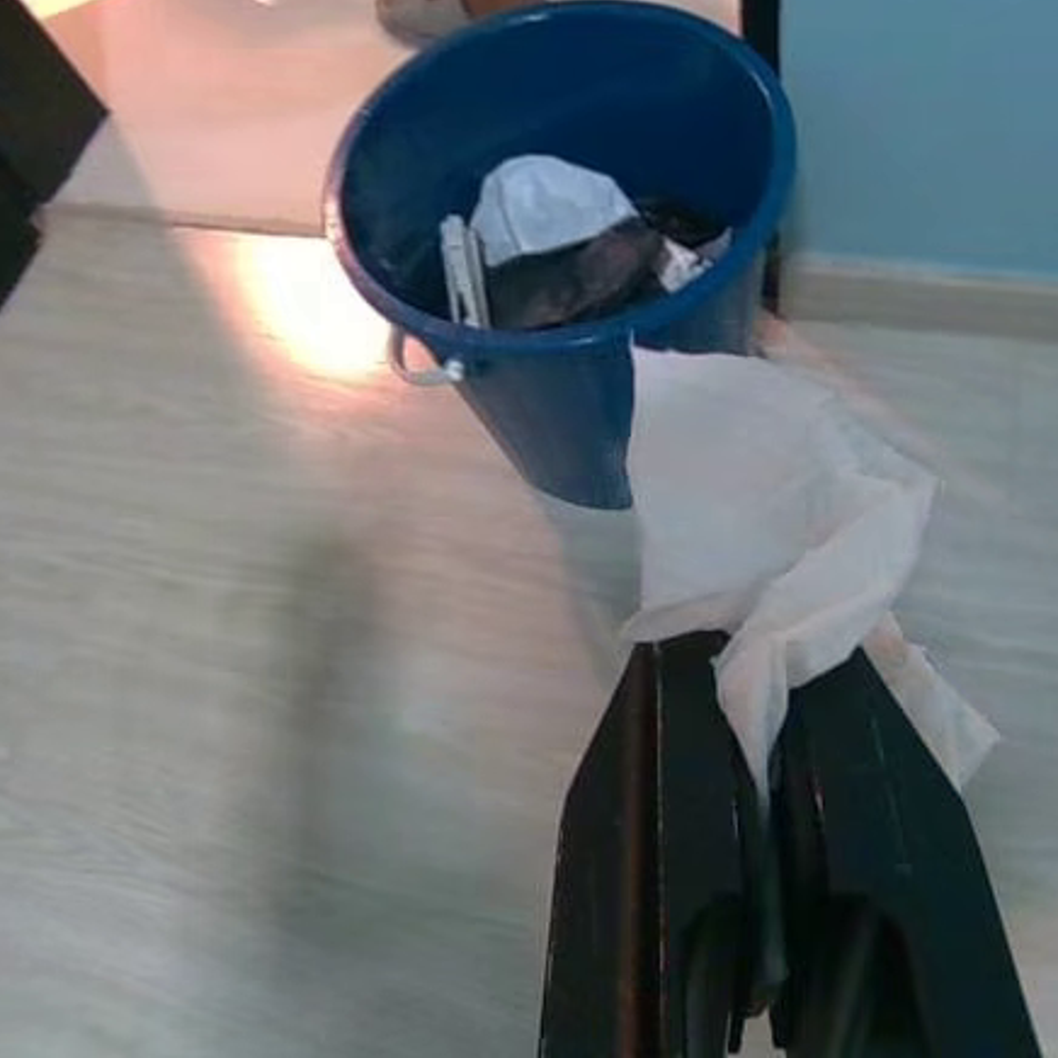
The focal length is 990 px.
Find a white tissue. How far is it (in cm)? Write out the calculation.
Location: (542, 202)
Opposite edges: (472, 220), (613, 182)
Span in pixels = √((613 - 472)² + (220 - 182)²) = 146 px
True span ≈ 10.7 cm
Depth = focal length × true span / span in pixels = 990 × 10.7 / 146 = 72.6 cm
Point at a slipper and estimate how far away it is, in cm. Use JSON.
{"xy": [423, 8], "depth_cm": 102.7}
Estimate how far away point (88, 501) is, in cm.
85.3
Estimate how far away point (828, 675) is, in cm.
7.9
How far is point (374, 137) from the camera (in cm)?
64.5
